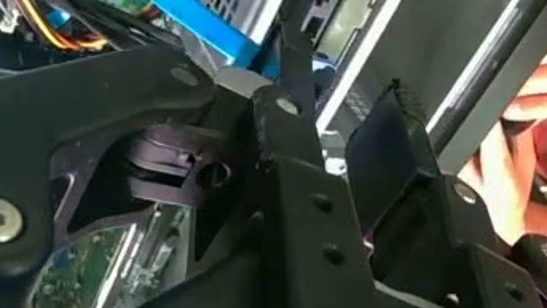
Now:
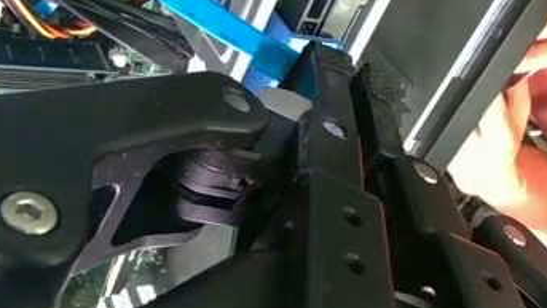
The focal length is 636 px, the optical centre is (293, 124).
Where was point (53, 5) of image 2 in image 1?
[65, 15]
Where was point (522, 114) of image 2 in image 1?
[527, 165]
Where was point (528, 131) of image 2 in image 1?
[538, 185]
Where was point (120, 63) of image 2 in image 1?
hidden
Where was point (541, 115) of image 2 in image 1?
out of view
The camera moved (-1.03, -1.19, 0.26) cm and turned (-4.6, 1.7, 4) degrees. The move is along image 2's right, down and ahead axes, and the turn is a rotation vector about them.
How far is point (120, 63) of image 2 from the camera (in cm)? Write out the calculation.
Same point in image 1: hidden, so can't triangulate
Depth ≈ 32.4 cm
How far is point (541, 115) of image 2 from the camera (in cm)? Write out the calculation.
Same point in image 1: out of view, so can't triangulate
Depth ≈ 77.4 cm
